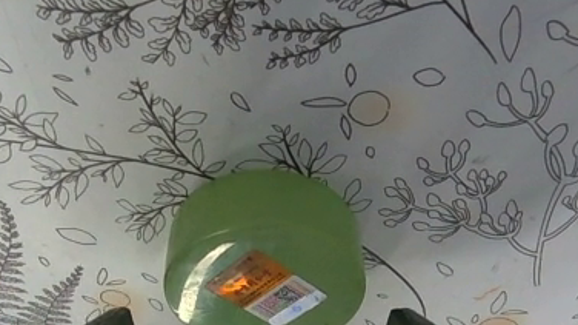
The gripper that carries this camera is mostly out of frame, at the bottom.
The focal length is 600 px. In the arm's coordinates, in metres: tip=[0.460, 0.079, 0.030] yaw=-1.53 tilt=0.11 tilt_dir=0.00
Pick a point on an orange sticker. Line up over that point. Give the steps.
Orange sticker: at (254, 274)
Spot straight below the gripper: (255, 310)
Gap right in the image: about 0.000 m
Gap up in the image: about 0.014 m
Image right, in the arm's axes = (cos(yaw), sin(yaw)) = (cos(-1.53), sin(-1.53)) = (0.041, -0.999)
Image up, in the arm's axes = (-sin(yaw), cos(yaw)) = (0.999, 0.041)
Move = gap right * image right + gap up * image up = 0.000 * (0.041, -0.999) + 0.014 * (0.999, 0.041) = (0.014, 0.001) m
New position = tip + move = (0.460, 0.079) + (0.014, 0.001) = (0.474, 0.080) m
Distance to move = sqrt(0.014^2 + 0.001^2) = 0.014 m
Lined up to begin with (within 0.02 m)? 0.014 < 0.02, so yes
